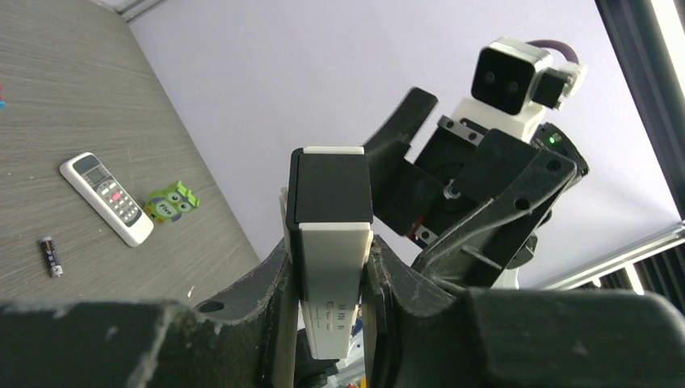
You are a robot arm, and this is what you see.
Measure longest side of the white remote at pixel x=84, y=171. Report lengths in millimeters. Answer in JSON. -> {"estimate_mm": 133}
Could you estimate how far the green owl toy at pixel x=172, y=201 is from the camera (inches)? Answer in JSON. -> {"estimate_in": 20.8}
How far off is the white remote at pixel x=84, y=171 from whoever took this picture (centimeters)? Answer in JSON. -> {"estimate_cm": 43.3}
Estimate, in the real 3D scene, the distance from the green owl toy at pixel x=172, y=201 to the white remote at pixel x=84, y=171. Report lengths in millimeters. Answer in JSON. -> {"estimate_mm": 122}
